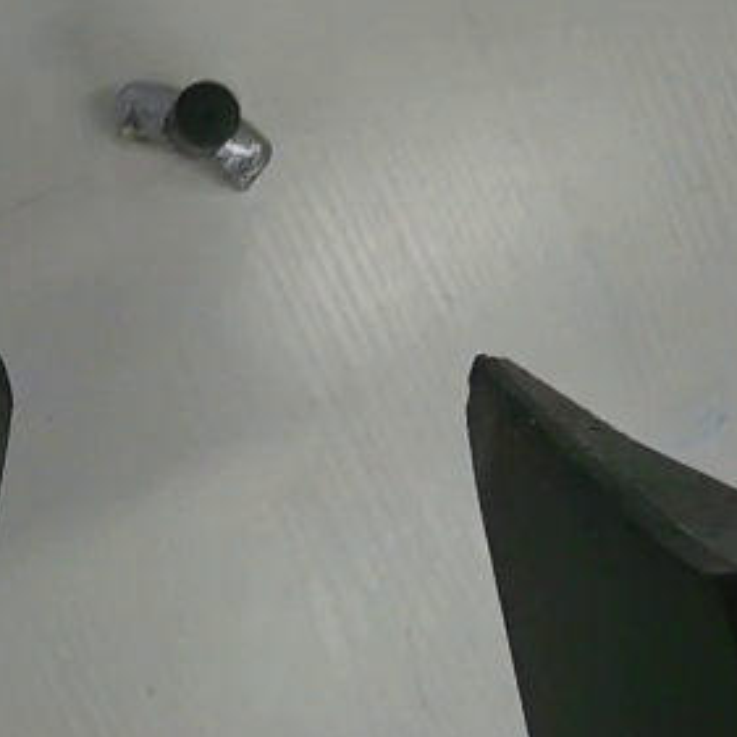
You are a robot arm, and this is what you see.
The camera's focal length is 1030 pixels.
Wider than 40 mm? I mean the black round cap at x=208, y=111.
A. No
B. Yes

A

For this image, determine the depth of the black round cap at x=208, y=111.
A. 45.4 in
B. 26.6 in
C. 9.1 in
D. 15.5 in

C

